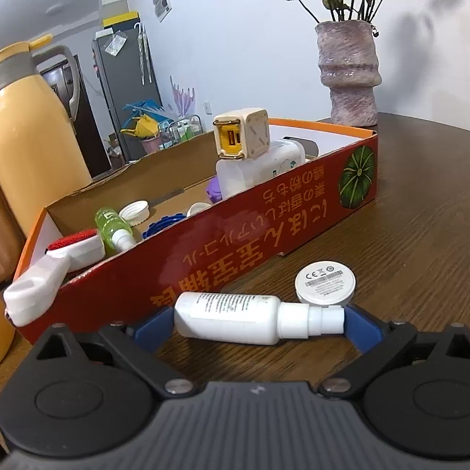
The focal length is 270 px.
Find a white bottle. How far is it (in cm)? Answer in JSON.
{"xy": [217, 317], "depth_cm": 13.9}
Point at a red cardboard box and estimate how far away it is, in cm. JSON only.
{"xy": [201, 253], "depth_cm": 16.3}
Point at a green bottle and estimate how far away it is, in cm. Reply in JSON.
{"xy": [116, 232], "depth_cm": 25.0}
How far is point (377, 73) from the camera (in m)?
0.452
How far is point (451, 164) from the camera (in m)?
0.314
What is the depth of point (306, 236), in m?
0.220
